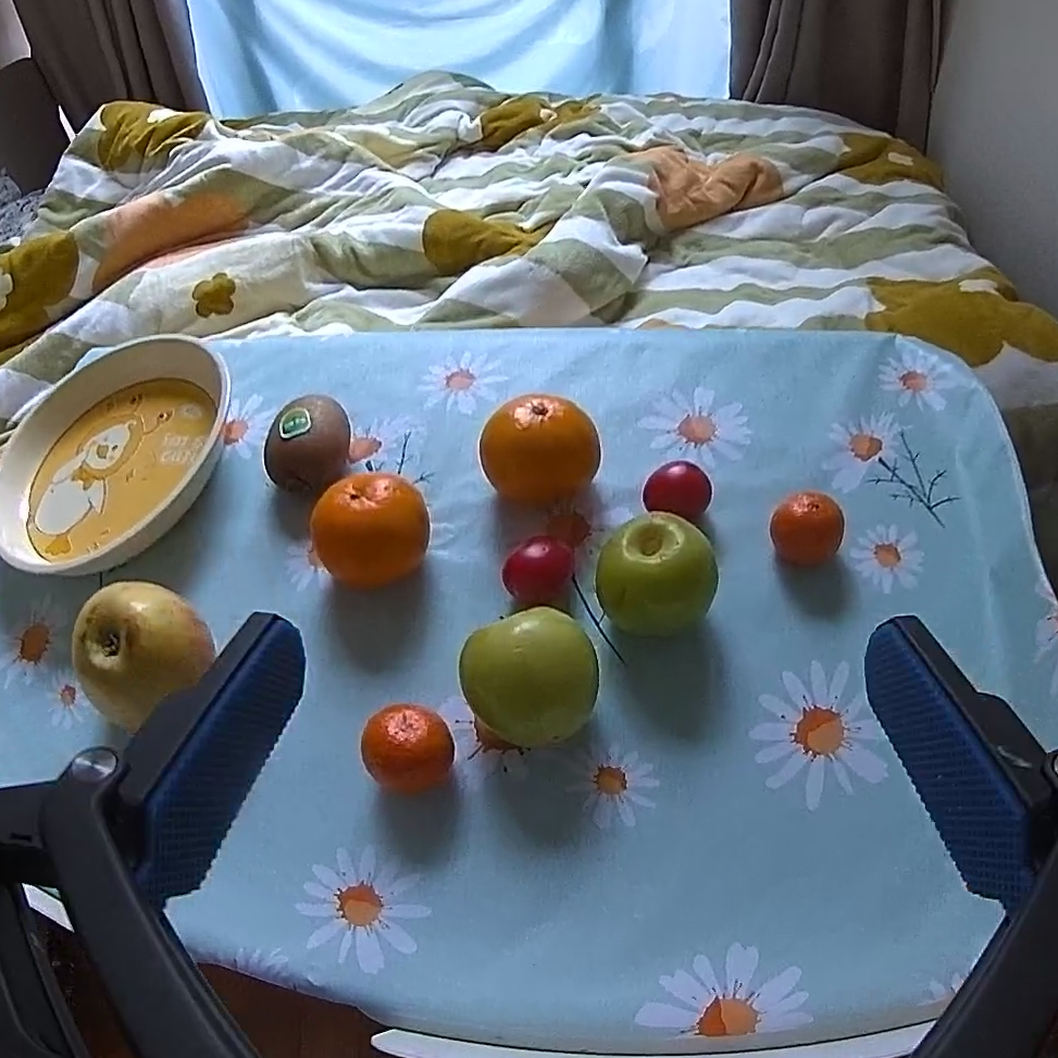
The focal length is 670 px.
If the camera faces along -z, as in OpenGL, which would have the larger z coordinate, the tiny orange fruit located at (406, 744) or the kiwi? The tiny orange fruit
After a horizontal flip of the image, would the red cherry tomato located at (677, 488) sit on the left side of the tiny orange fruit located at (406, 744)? Yes
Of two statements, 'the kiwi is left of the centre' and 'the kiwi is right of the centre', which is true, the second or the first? The first
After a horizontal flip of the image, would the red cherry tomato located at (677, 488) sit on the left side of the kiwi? Yes
